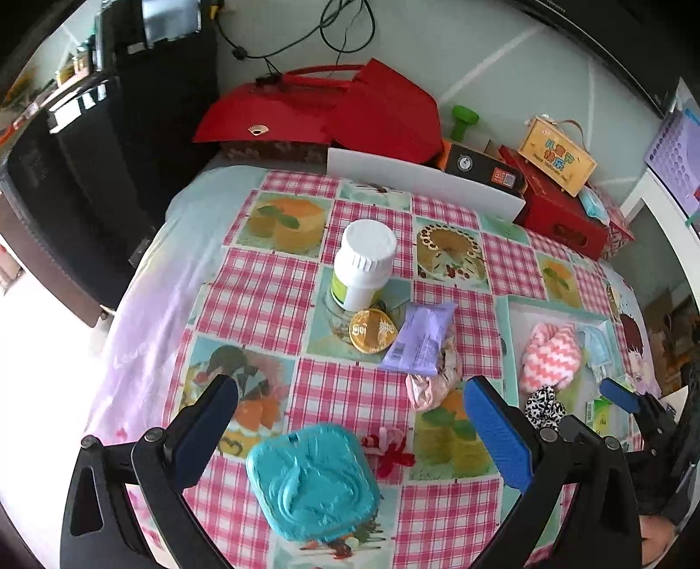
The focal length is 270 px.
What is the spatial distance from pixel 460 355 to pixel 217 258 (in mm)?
328

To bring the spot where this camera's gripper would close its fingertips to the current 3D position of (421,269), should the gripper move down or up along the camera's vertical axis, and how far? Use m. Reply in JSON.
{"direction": "up", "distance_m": 0.078}

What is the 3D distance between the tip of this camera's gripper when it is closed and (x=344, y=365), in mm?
151

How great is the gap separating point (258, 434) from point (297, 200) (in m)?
0.325

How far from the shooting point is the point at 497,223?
42.6cm

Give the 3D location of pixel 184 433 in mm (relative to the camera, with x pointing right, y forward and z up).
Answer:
(-51, 64, -41)

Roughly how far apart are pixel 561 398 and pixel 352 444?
0.297 metres

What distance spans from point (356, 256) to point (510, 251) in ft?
1.062

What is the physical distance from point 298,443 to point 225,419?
87mm

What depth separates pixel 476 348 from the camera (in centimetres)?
30.4

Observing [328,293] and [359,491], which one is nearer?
[359,491]

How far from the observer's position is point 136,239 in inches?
23.55

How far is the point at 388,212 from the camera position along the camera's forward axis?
0.395m

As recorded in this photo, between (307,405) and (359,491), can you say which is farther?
(307,405)

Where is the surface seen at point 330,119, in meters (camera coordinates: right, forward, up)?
(-0.032, 0.392, 0.317)

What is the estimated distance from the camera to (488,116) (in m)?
0.537

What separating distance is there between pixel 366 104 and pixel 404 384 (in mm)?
425

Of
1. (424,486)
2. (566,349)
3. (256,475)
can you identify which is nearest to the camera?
(256,475)

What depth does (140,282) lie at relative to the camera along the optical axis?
11.11 inches

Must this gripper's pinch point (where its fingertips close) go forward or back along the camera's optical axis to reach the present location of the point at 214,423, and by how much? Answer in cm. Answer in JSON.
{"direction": "back", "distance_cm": 4.9}

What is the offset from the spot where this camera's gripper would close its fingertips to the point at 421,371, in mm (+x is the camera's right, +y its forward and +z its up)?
(71, 117, -34)

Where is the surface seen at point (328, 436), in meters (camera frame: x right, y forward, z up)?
(-0.014, 0.167, -0.092)

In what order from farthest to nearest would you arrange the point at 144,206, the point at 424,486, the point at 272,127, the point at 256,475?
the point at 144,206 > the point at 272,127 > the point at 424,486 > the point at 256,475

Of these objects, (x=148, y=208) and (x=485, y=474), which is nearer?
(x=485, y=474)

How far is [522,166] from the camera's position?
520 mm

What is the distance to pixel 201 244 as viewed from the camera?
32.4cm

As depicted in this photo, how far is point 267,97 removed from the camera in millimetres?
451
